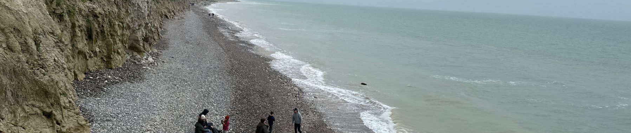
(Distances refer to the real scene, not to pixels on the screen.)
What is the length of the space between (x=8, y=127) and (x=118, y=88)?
9621 millimetres

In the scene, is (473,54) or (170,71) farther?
(473,54)

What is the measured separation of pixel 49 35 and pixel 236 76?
46.4 feet

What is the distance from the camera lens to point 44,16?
41.7 ft

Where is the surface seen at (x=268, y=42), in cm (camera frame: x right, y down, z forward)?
(-591, -305, 5092)

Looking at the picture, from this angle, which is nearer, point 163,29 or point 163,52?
point 163,52

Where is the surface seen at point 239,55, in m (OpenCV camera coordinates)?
(-6.45, -0.93, 34.65)

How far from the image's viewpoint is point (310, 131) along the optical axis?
18.4 m

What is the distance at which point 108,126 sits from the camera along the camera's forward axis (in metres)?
13.6

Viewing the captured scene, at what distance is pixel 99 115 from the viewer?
47.1ft

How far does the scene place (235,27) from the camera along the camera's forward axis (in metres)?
64.2

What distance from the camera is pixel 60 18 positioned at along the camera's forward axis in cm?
1672

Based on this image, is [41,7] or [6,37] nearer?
[6,37]

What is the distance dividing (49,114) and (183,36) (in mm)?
29502

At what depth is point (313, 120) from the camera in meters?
20.0

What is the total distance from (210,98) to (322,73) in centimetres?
1472

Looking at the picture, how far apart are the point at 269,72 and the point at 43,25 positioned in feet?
60.3

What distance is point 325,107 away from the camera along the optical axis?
75.1 ft

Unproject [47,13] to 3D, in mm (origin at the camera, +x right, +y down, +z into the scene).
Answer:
(-8630, -1700, 13161)

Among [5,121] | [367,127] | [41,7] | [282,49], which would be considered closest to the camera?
[5,121]

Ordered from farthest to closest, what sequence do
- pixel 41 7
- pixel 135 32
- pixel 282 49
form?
1. pixel 282 49
2. pixel 135 32
3. pixel 41 7

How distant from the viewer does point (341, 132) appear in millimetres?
19230

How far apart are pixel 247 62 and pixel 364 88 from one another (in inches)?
371
